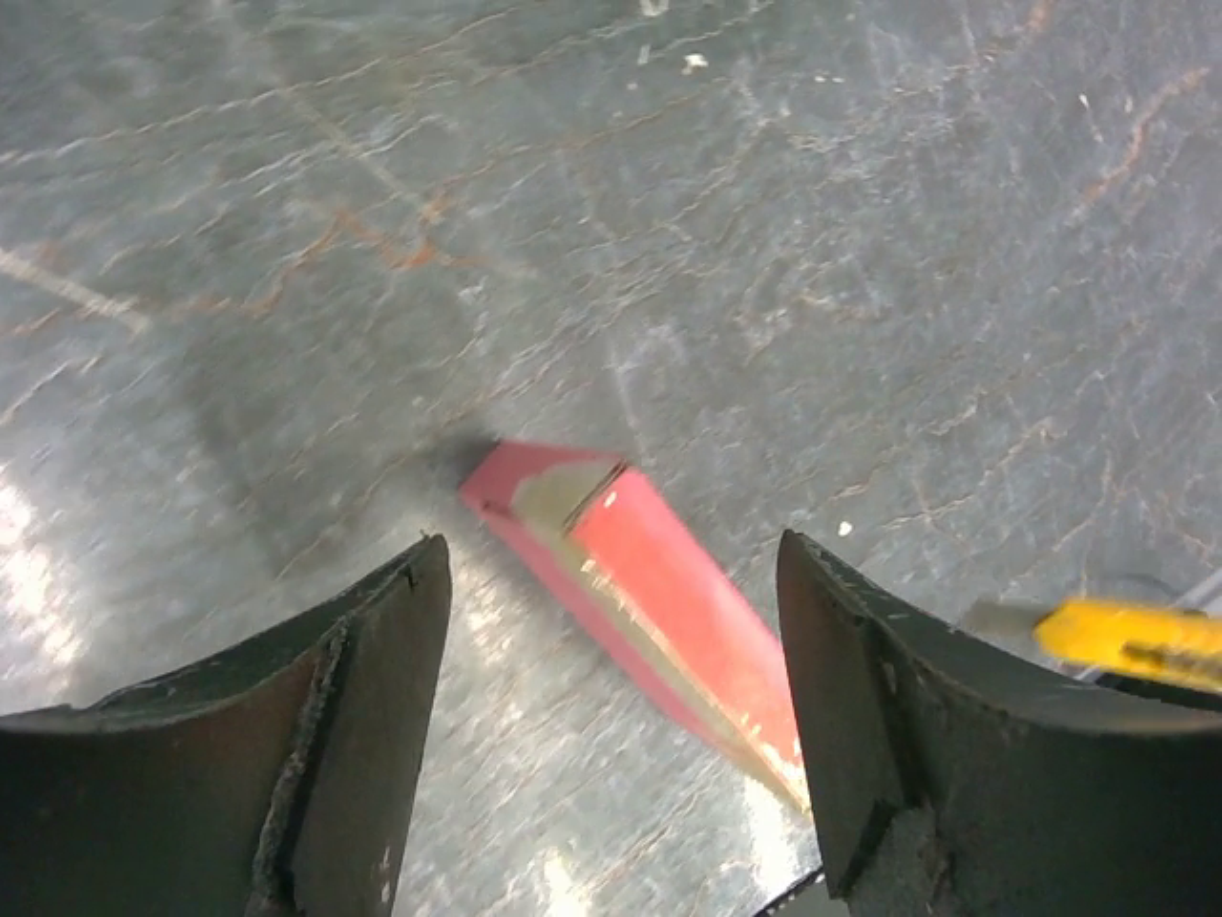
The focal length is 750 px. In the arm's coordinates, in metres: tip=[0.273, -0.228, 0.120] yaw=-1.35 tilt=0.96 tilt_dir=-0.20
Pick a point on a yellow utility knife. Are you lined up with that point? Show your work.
Yellow utility knife: pixel (1142, 640)
Spot straight below the gripper: (526, 536)
Error right in the image ≈ 0.115 m
Error up in the image ≈ -0.024 m
Image right, in the arm's axes = (cos(yaw), sin(yaw)) = (cos(-1.35), sin(-1.35)) = (0.219, -0.976)
Image up, in the arm's axes = (-sin(yaw), cos(yaw)) = (0.976, 0.219)
Move = error right · image right + error up · image up = 0.115 · (0.219, -0.976) + (-0.024) · (0.976, 0.219) = (0.002, -0.117) m
Goal = tip + move = (0.273, -0.228) + (0.002, -0.117) = (0.275, -0.345) m
Distance to move = √(0.002² + (-0.117)²) = 0.117 m
Lined up (within 0.02 m)? 0.117 ≥ 0.02, so no
